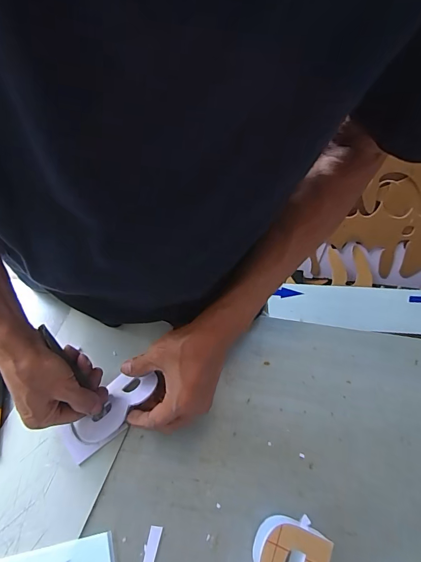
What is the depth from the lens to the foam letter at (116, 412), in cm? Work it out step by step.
Edges: (154, 372), (84, 444)
Real size across the line of sight ≈ 11.8 cm
Apparent size = √((154 - 84)² + (444 - 372)²) = 100 px
Focal length ≈ 350 px
Distance from the camera = focal length × real size / apparent size = 350 × 11.8 / 100 = 41.3 cm
